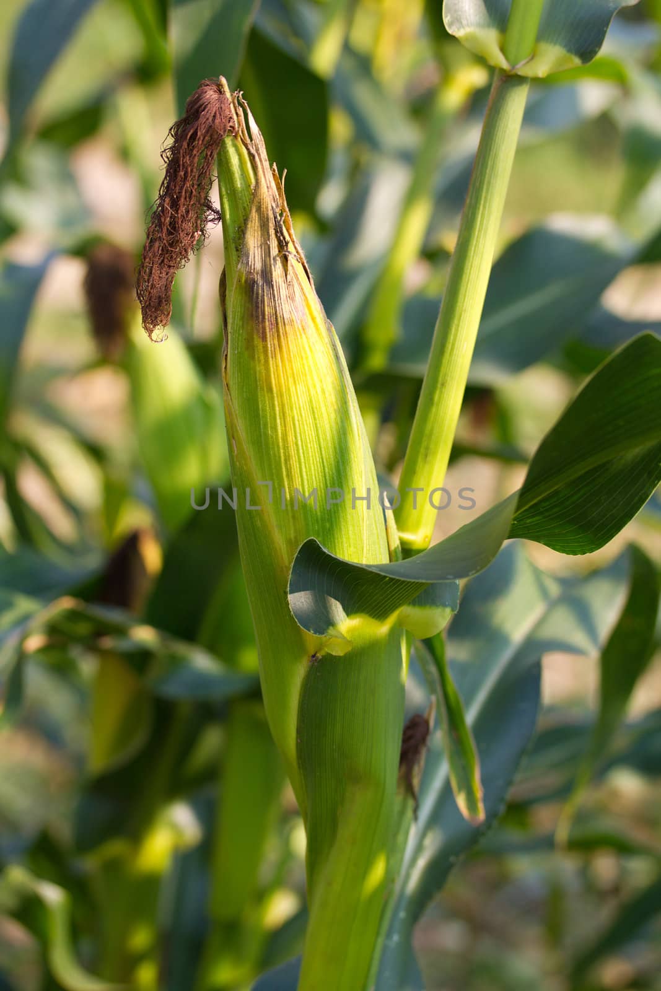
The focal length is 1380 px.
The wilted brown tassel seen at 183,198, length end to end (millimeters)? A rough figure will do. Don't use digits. Eighty-eight millimetres
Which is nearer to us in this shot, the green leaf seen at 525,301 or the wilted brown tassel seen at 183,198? The wilted brown tassel
